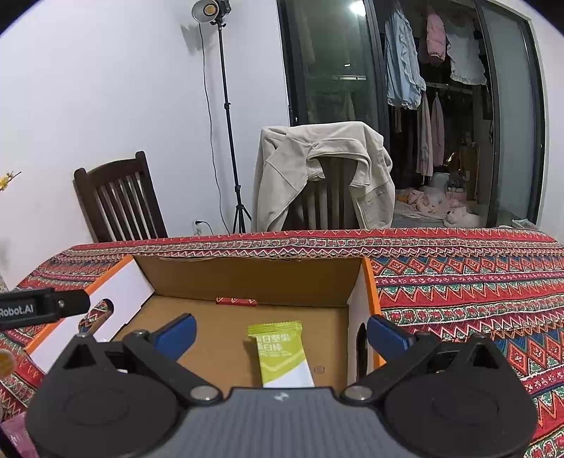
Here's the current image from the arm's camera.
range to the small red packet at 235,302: 33 centimeters
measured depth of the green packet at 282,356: 22 centimeters
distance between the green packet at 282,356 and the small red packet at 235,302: 13 centimeters
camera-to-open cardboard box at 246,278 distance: 32 centimeters
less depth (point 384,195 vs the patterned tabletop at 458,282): the patterned tabletop at 458,282
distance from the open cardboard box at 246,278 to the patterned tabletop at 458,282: 30 centimeters
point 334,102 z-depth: 162 centimeters
